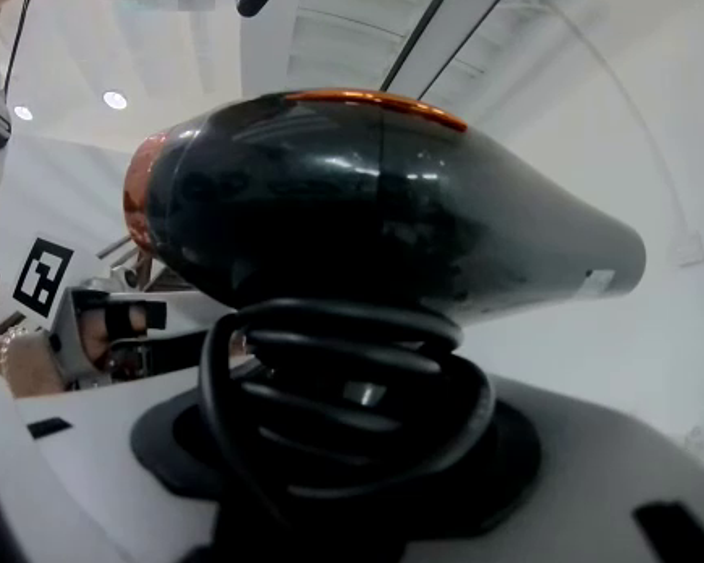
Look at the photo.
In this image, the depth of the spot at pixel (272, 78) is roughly 36.5 inches.
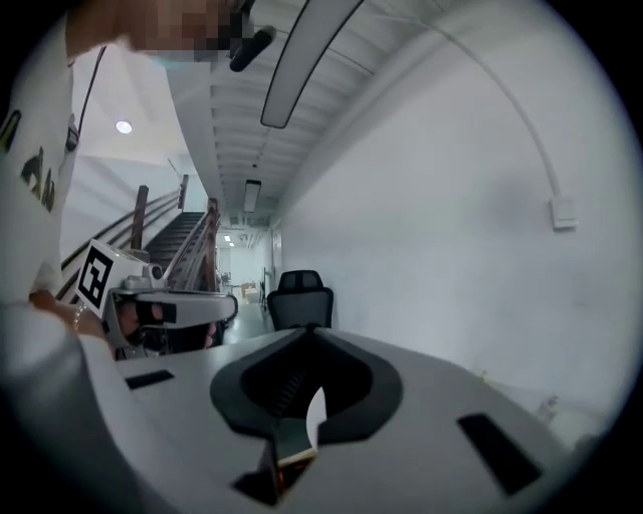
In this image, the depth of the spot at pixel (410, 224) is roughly 25.8 inches.
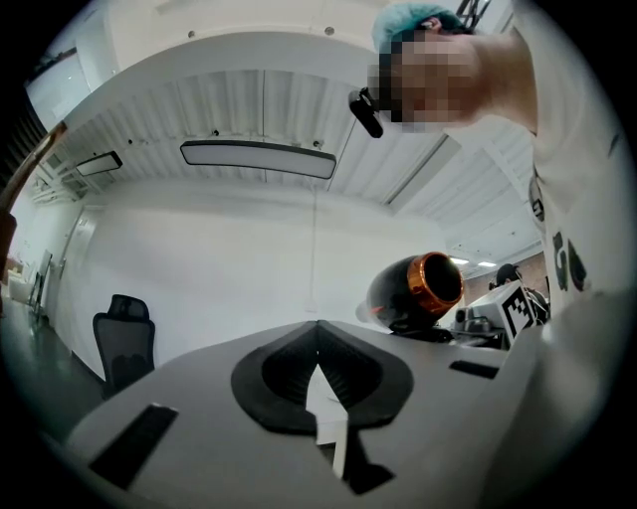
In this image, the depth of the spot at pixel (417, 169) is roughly 52.2 inches.
